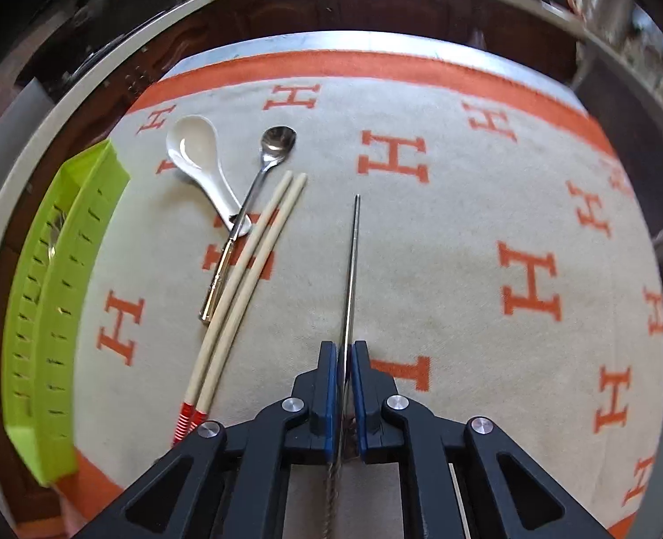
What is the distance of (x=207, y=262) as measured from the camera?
0.499 feet

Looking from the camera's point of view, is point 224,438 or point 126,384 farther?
point 126,384

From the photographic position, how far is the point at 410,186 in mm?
159

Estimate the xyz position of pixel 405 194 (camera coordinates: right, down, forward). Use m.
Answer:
(0.045, -0.046, 0.156)

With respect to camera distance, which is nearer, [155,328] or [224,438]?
[224,438]

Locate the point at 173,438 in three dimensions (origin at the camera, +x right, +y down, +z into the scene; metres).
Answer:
(-0.093, 0.095, 0.114)

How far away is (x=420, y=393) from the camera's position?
115mm

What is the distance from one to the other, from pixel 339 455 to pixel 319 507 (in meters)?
0.03

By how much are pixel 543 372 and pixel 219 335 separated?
183mm

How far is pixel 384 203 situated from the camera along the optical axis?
15.5 centimetres

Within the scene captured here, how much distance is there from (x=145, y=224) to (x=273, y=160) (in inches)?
4.31

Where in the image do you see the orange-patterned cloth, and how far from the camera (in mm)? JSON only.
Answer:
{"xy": [462, 256], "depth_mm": 139}

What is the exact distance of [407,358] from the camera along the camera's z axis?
12.2 centimetres

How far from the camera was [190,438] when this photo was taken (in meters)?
0.06

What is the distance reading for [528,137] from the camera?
0.571 ft

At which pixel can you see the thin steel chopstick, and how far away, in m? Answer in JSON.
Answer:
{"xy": [351, 265], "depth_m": 0.141}

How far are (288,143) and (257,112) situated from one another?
68mm

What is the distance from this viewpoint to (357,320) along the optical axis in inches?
5.19
